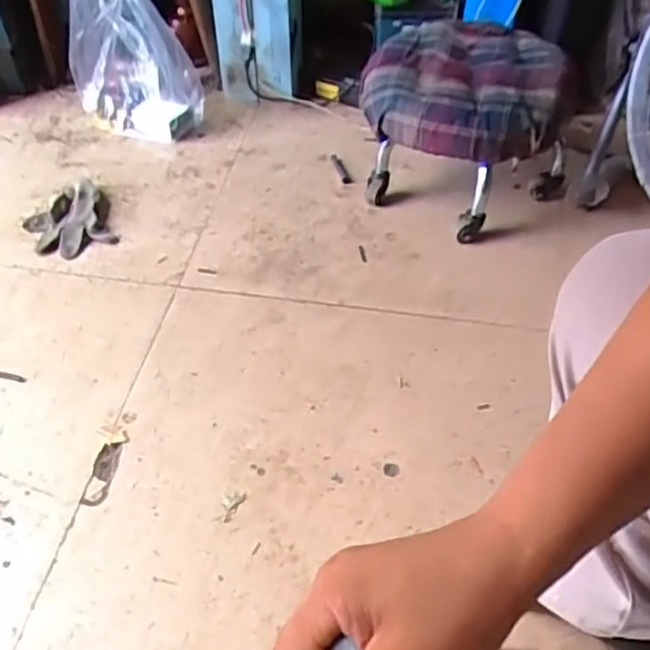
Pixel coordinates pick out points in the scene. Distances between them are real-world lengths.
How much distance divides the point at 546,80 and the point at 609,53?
15.50 inches

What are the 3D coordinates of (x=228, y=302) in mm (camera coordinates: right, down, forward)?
(-148, -34, 1049)

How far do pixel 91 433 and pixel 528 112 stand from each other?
2.565ft

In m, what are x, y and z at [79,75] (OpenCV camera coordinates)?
(-0.490, -0.499, 1.361)

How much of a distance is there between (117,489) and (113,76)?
0.946 metres

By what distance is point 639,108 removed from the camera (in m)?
1.065

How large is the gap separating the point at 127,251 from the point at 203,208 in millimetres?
166

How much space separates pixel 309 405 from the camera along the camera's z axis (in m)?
0.907

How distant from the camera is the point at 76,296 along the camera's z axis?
1051 millimetres

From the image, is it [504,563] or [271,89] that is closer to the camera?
[504,563]

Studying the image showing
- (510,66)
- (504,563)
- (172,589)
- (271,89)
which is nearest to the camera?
(504,563)

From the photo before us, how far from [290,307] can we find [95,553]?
0.447 m

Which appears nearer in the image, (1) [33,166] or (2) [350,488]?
(2) [350,488]

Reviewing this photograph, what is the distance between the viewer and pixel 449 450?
2.844 feet

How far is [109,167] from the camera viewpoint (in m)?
1.292

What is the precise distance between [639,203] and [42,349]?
103.1 cm

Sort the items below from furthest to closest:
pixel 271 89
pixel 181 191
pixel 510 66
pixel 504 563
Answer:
pixel 271 89, pixel 181 191, pixel 510 66, pixel 504 563

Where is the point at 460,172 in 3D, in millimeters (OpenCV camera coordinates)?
(259, -292, 1305)

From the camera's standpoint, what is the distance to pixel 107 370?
0.946 meters

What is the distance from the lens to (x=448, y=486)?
2.726ft

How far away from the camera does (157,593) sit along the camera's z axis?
738 mm

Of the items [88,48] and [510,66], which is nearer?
[510,66]

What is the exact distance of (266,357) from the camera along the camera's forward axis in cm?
96.1
